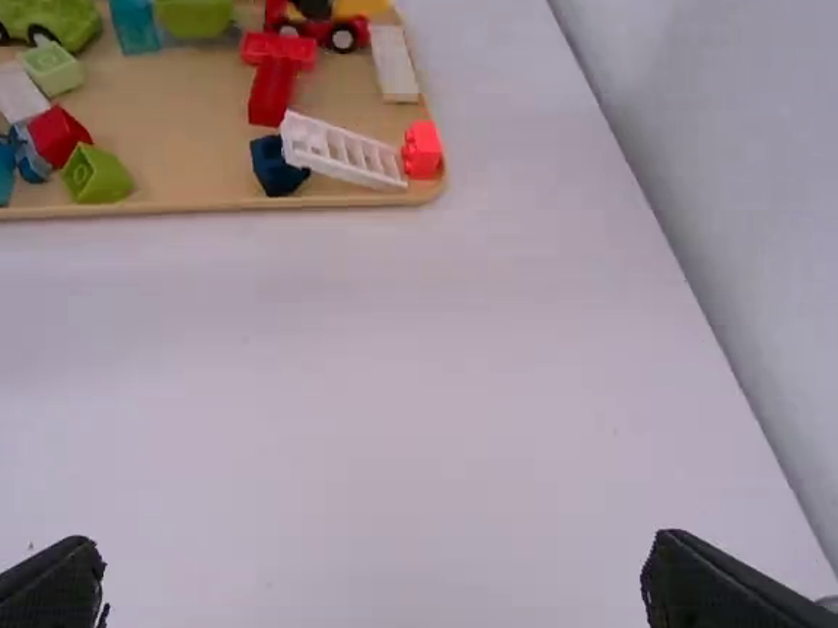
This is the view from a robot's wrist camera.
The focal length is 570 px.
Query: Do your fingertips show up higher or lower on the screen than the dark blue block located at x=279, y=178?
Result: lower
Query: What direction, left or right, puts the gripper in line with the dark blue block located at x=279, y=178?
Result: left
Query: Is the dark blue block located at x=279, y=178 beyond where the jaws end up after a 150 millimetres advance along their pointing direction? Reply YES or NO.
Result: YES
